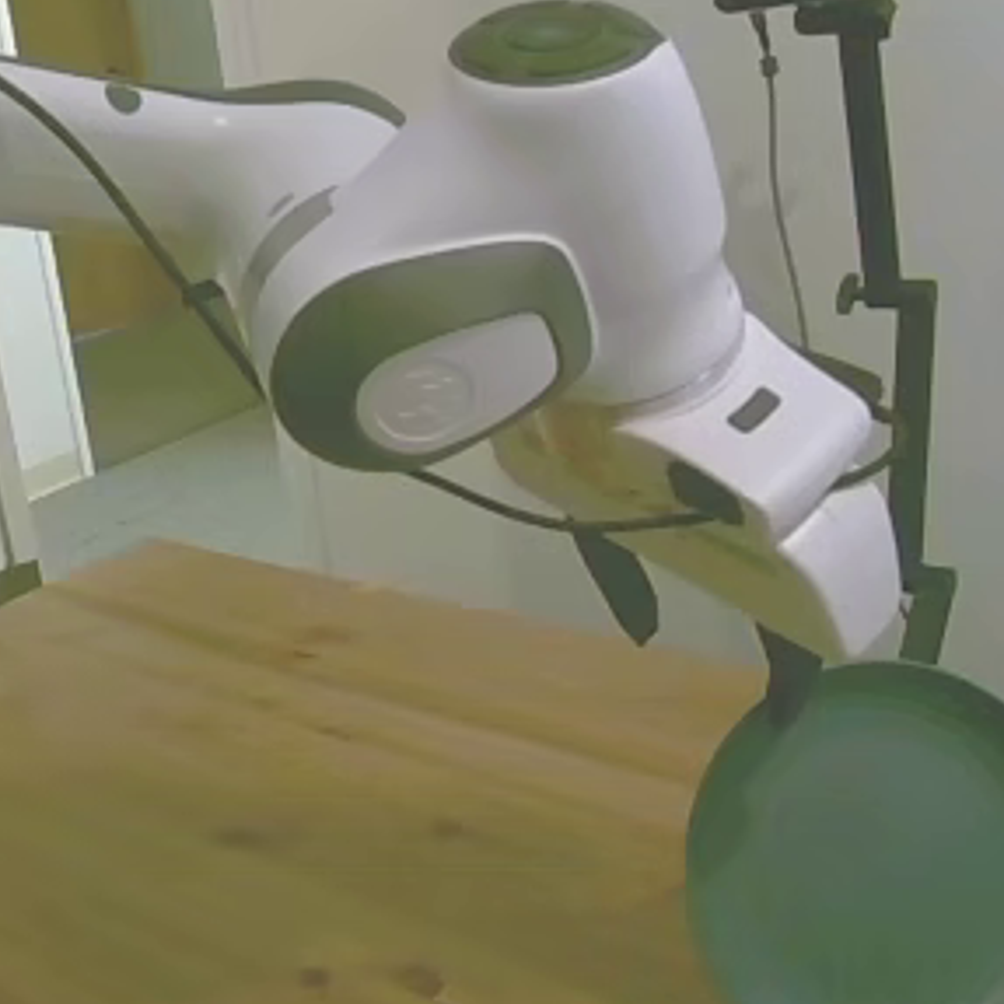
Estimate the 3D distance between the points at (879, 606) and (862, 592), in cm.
1.5
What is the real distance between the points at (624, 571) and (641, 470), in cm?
15.7
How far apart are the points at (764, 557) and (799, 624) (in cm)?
3.1
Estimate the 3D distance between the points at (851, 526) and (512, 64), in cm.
21.0
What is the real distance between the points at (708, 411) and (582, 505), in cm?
12.6
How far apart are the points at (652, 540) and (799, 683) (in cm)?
9.5
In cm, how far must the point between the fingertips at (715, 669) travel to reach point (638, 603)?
4.7
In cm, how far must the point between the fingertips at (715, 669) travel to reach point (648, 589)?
4.9
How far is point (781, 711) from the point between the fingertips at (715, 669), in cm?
5.5
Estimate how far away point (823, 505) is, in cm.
49.8
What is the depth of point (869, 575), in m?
0.507
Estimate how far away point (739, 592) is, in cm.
55.4
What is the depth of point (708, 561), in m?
0.558
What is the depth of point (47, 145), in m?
0.496
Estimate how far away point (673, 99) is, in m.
0.443
